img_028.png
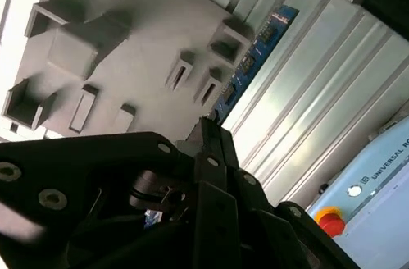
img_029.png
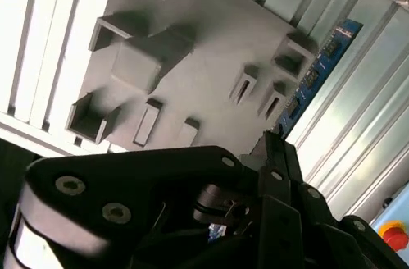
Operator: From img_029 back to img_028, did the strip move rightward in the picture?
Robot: no
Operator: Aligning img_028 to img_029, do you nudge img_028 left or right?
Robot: right
